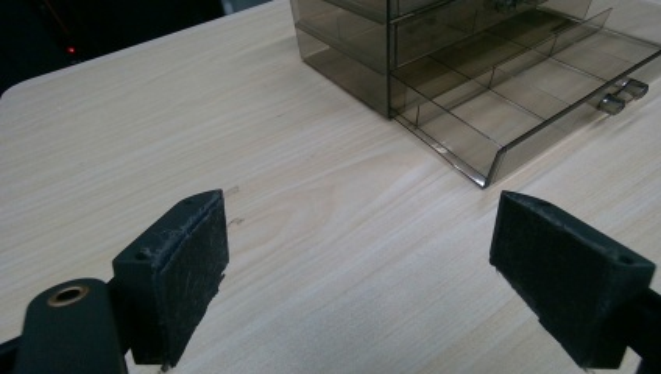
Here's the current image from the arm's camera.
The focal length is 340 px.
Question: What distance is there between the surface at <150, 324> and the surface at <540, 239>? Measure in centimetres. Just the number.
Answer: 8.5

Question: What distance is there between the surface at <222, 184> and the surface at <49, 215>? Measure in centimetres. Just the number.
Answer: 11.8

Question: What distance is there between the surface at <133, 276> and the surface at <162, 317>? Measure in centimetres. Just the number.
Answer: 1.0

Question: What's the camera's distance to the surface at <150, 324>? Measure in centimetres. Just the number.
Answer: 6.5

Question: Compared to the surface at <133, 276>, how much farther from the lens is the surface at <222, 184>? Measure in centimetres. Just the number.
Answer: 16.3

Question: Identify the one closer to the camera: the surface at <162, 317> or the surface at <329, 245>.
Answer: surface at <162, 317>

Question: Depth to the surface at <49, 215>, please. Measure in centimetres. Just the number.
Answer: 22.4

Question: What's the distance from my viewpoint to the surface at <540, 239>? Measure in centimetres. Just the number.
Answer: 7.7

